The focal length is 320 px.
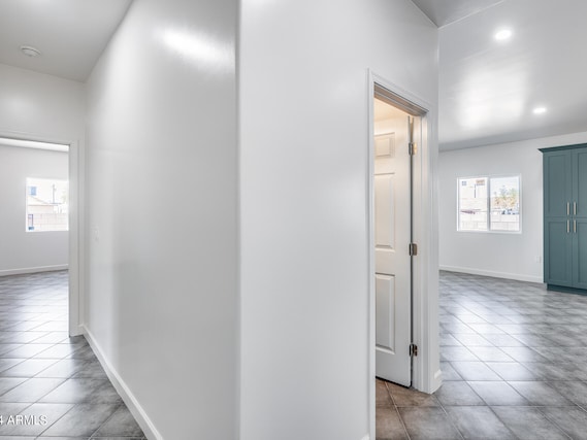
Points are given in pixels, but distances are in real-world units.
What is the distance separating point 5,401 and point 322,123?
301 centimetres

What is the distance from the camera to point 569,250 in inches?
218

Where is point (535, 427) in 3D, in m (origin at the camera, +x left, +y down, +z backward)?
(-1.58, 1.35, -2.02)

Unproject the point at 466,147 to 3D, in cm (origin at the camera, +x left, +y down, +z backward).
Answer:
(-405, -168, -728)

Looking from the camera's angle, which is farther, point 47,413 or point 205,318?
point 47,413

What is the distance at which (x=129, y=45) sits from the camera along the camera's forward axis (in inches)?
94.6

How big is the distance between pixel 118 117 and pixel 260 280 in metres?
2.14

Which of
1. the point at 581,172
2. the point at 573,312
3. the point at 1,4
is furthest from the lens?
the point at 581,172

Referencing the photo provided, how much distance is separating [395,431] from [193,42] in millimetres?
2494

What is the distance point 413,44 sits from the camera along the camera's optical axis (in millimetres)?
2204

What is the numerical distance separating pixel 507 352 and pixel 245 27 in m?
3.64

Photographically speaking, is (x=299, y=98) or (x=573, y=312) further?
(x=573, y=312)

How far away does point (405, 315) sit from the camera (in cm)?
249

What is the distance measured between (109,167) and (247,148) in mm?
2087

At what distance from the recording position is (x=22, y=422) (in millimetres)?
2176

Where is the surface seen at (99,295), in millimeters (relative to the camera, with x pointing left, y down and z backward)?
(1841, 718, -3108)

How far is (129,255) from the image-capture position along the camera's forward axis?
2.29 meters

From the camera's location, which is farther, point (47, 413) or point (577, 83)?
point (577, 83)

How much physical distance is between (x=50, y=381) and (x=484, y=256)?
768 cm

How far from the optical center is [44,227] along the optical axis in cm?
771

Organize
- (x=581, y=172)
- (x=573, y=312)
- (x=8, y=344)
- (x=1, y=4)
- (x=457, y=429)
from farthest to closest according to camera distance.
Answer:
(x=581, y=172) > (x=573, y=312) > (x=8, y=344) > (x=1, y=4) > (x=457, y=429)

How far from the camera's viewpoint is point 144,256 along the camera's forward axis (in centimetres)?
203

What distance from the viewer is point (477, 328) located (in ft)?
12.5
